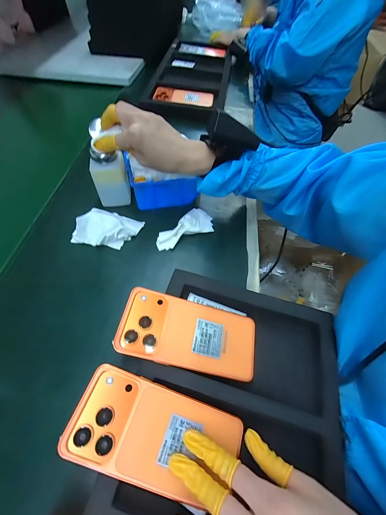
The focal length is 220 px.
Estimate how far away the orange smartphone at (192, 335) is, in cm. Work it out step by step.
Edge pixels: (121, 317), (254, 352)
Physical span parallel to the image plane ≈ 16.3 cm
Span in the image = √((254 - 121)² + (352 - 317)²) = 138 px
Distance from the camera = focal length · physical span / span in the image = 220 · 16.3 / 138 = 26.0 cm
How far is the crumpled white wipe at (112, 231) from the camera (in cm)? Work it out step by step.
Edge pixels: (75, 219), (137, 234)
Physical span parallel to the image plane ≈ 10.4 cm
Span in the image = √((137 - 75)² + (234 - 219)²) = 64 px
Distance from the camera = focal length · physical span / span in the image = 220 · 10.4 / 64 = 35.8 cm
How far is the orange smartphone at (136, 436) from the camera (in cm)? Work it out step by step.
Edge pixels: (84, 391), (239, 453)
Physical span parallel to the image plane ≈ 15.8 cm
Span in the image = √((239 - 84)² + (453 - 391)²) = 167 px
Distance from the camera = focal length · physical span / span in the image = 220 · 15.8 / 167 = 20.8 cm
